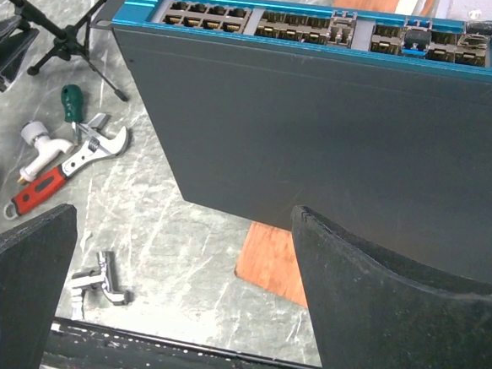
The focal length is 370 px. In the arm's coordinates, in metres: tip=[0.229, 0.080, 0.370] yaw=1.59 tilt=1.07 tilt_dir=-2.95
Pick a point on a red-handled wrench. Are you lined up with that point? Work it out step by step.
Red-handled wrench: pixel (100, 149)
Going straight down, the gripper lands at: (270, 223)
Error right in the image: about -0.256 m
Error up in the image: about 0.114 m
Image right, in the arm's axes = (cos(yaw), sin(yaw)) = (cos(1.59), sin(1.59)) = (-0.019, 1.000)
Image up, in the arm's axes = (-sin(yaw), cos(yaw)) = (-1.000, -0.019)
Move = error right * image right + error up * image up = -0.256 * (-0.019, 1.000) + 0.114 * (-1.000, -0.019) = (-0.109, -0.258) m
New position = tip + move = (0.229, 0.080) + (-0.109, -0.258) = (0.120, -0.178) m
Distance to move = sqrt((-0.109)^2 + (-0.258)^2) = 0.280 m
Lined up (within 0.02 m)? 0.280 >= 0.02, so no
